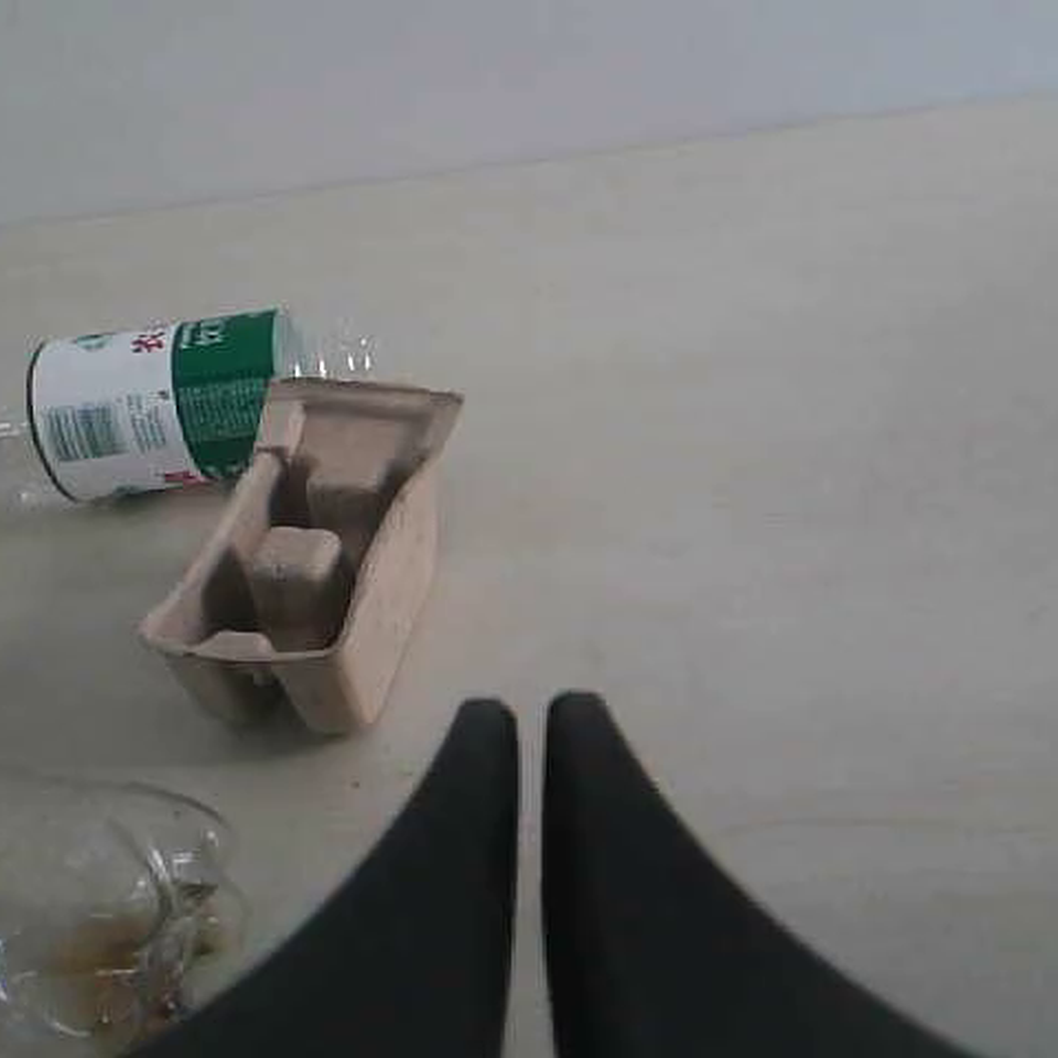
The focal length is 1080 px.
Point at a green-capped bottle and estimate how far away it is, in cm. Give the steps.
Pixel: (139, 408)
Edges: (87, 335), (111, 496)
Size in pixels = √((111 − 87)² + (496 − 335)²) = 163 px
True size ≈ 6.2 cm
Depth = focal length × true size / size in pixels = 1080 × 6.2 / 163 = 41.1 cm
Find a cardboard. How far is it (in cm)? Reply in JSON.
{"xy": [397, 578], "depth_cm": 34.2}
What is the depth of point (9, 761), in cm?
34.2
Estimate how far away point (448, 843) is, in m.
0.086
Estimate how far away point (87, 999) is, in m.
0.252
